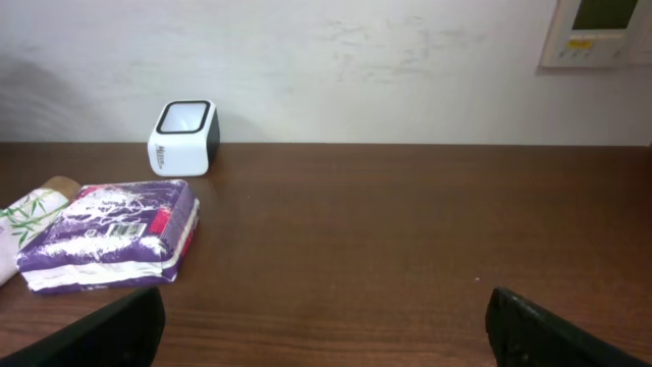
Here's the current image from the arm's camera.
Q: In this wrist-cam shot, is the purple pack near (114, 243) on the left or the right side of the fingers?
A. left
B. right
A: A
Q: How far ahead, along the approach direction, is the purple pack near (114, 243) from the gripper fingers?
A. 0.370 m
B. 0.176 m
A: B
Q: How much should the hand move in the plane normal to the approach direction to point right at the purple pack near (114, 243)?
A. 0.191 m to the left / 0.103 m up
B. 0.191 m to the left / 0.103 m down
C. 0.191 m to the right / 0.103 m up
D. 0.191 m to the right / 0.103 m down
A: B
